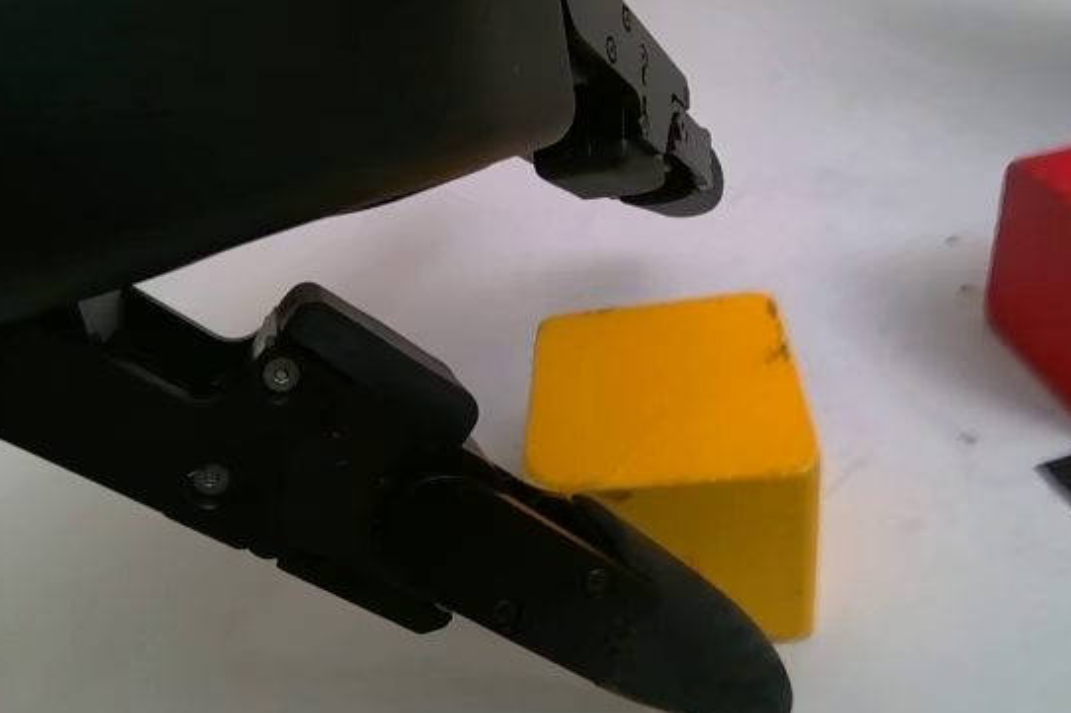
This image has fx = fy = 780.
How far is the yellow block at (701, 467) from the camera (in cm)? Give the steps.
Real size ≈ 4.6 cm
Endpoints: (528, 467), (817, 467)
Size in pixels = 817 − 528 = 289 px
Depth = focal length × real size ÷ size in pixels = 780 × 4.6 ÷ 289 = 12.4 cm
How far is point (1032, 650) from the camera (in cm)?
13.5
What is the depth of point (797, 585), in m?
0.135
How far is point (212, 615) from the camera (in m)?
0.185
